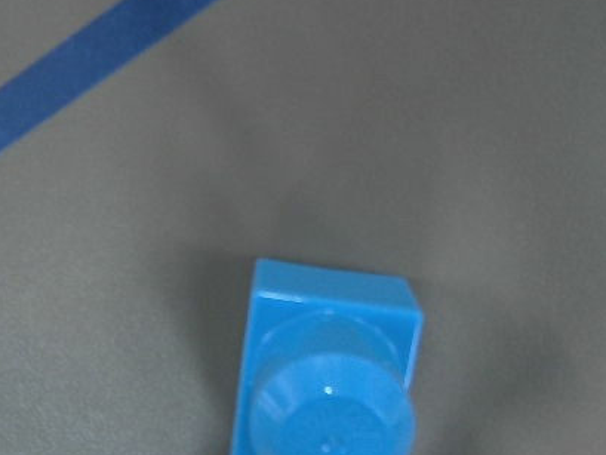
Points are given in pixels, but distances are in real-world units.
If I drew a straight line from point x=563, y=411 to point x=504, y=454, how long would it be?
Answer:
1.7 cm
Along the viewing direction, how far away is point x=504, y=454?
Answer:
16.5 cm
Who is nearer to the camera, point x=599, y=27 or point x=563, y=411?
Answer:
Point x=599, y=27
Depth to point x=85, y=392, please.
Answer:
15.8 cm
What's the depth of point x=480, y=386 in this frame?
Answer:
16.0 cm
